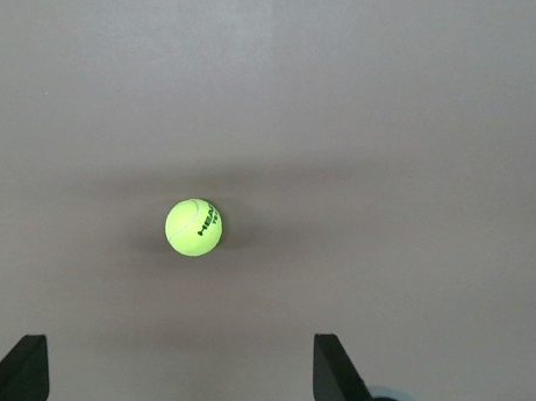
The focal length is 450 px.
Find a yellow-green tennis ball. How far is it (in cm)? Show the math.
Pixel: (192, 221)
Edge pixels: (165, 227), (221, 227)
Span in the image = 221 - 165 = 56 px
Real span ≈ 6.0 cm
Distance = focal length · real span / span in the image = 450 · 6.0 / 56 = 48.2 cm
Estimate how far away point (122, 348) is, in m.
0.600
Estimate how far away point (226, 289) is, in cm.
57.9
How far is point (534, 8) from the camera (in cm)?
49.9
